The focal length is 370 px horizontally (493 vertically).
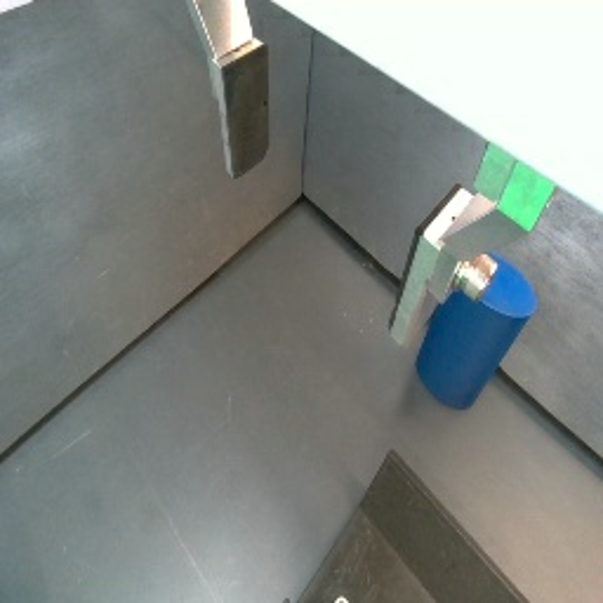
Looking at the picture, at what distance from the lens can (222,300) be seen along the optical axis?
1.165 ft

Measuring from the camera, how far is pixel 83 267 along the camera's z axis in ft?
0.991

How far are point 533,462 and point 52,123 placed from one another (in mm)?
426

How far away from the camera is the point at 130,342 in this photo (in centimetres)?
32.5

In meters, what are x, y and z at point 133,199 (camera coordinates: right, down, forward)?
(-0.140, -0.069, 0.320)

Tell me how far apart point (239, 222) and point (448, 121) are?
209 mm

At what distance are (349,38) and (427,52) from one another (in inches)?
0.74

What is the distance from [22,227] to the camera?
0.279m

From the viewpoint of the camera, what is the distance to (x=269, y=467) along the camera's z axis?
0.282 m

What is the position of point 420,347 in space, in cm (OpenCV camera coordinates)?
(11.3, 2.9, 33.1)

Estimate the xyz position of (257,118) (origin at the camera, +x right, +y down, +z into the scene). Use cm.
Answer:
(-1.5, -5.9, 15.5)

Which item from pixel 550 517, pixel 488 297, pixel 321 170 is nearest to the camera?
pixel 488 297

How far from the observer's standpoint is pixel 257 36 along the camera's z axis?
371 millimetres

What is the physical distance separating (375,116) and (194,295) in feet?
0.733

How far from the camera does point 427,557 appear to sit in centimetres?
23.8

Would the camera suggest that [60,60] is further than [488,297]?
Yes

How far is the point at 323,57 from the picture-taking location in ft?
1.307

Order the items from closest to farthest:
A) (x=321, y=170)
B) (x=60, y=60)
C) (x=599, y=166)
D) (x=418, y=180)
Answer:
(x=599, y=166) → (x=60, y=60) → (x=418, y=180) → (x=321, y=170)

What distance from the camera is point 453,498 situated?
27.2cm

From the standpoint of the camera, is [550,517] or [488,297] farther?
[550,517]

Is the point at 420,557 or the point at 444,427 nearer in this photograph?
the point at 420,557

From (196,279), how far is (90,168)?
11.2cm

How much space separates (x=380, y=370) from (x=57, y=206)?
0.284 meters
